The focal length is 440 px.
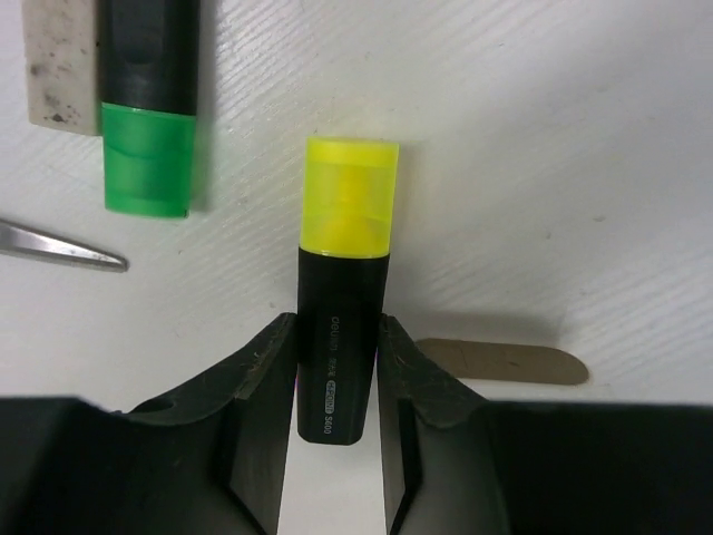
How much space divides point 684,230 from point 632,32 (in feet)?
0.215

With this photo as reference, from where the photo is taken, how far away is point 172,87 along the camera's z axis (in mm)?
122

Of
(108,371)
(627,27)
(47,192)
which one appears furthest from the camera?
(108,371)

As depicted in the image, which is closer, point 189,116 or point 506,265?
point 189,116

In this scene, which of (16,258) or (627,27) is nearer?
(627,27)

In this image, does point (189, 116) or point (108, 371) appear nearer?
point (189, 116)

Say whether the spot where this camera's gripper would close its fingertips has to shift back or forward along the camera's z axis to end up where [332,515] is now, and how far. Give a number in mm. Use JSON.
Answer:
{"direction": "forward", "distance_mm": 46}

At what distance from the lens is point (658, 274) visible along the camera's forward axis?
149mm

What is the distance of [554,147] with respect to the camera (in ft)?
0.445

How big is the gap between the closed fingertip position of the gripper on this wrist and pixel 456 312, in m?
0.044

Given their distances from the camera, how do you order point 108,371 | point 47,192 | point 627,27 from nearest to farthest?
point 627,27 < point 47,192 < point 108,371

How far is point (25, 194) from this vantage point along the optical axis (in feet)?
0.484

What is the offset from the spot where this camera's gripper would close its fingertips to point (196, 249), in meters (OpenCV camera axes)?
(-0.049, -0.026, 0.003)

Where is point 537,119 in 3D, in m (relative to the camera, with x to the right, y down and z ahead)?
(0.057, -0.047, 0.133)

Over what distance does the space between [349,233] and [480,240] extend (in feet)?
0.166

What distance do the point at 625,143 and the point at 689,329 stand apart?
7.4 cm

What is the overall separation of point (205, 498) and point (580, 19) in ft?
0.489

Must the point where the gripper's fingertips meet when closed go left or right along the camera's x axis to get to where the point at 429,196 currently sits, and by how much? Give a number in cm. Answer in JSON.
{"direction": "right", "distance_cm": 3.1}

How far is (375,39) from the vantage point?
127 mm

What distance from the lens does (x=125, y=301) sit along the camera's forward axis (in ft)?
0.527

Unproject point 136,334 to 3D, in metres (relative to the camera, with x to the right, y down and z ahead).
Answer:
(-0.082, 0.023, 0.165)

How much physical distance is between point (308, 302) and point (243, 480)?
0.067m

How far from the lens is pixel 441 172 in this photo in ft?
0.458

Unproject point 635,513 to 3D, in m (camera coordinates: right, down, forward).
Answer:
(0.019, 0.016, 0.029)

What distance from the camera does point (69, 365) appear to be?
0.563 feet

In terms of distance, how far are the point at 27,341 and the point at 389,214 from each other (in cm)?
15.0

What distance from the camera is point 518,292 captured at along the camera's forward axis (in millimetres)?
154
